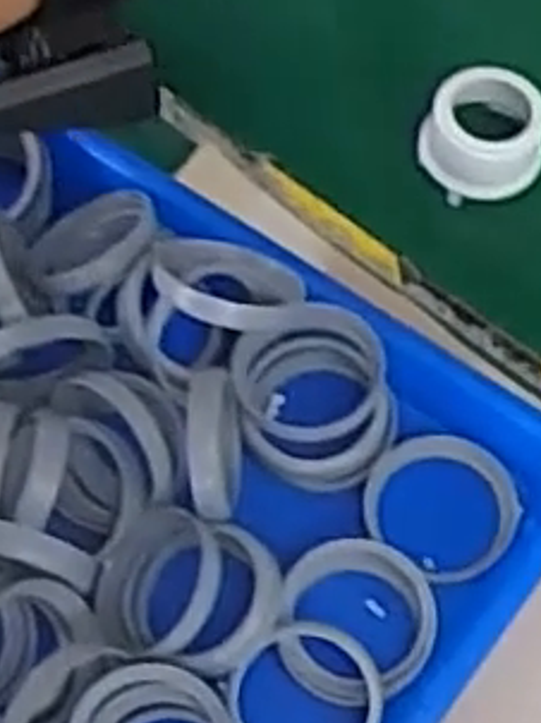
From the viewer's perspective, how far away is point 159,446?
21.71 inches

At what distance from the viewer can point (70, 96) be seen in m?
0.514

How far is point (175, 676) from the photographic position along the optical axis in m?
0.512

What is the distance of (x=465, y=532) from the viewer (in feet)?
1.870

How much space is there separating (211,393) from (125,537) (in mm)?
67

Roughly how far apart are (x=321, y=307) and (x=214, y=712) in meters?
0.169

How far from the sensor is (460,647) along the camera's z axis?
53.3 cm

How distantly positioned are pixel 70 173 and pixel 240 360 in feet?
0.413

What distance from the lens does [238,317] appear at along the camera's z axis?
535 mm

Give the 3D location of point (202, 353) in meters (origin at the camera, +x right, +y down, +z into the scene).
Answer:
(-0.028, -0.003, 0.576)

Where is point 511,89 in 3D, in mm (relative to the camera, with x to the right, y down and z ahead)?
(106, -119, 644)

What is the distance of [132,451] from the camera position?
0.552m

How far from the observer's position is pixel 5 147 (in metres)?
0.649

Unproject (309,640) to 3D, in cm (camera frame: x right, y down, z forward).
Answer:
(1.5, 10.6, 52.8)

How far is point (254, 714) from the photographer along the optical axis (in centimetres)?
52.0
